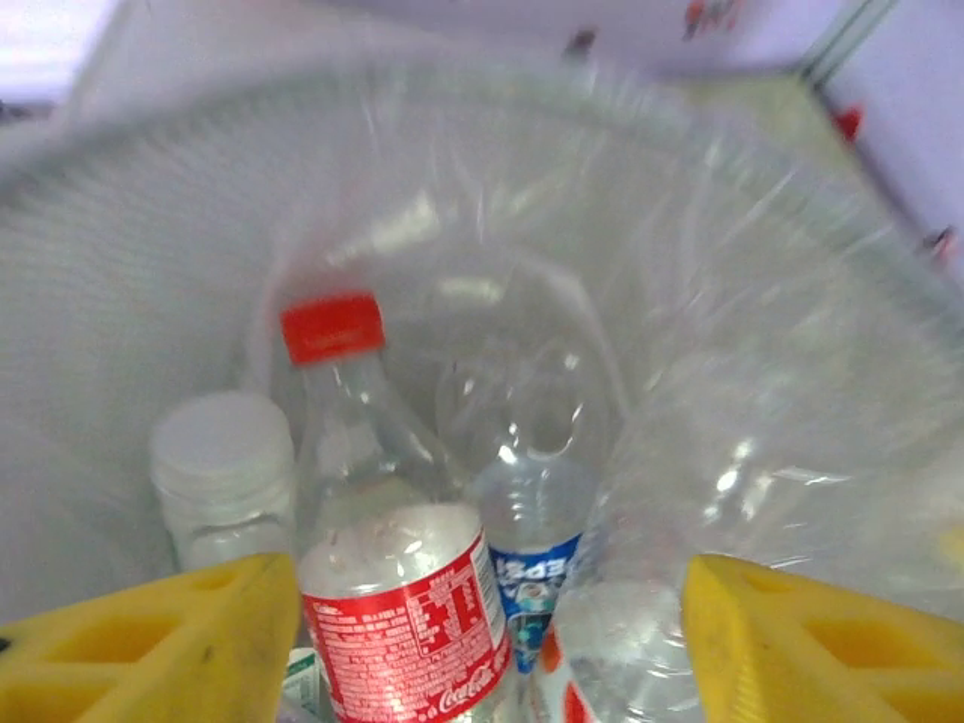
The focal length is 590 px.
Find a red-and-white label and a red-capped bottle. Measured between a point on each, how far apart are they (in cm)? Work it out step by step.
Red-and-white label: at (416, 651), depth: about 16.9 cm
Red-capped bottle: at (402, 609), depth: about 16.7 cm
Gap across the image: about 1.3 cm
Depth gap = 16.9 - 16.7 = 0.2 cm
Distance = sqrt(gap across the image^2 + depth gap^2) = sqrt(1.3^2 + 0.2^2) = 1.3 cm
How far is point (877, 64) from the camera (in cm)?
62.7
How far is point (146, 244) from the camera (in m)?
0.12
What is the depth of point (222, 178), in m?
0.13
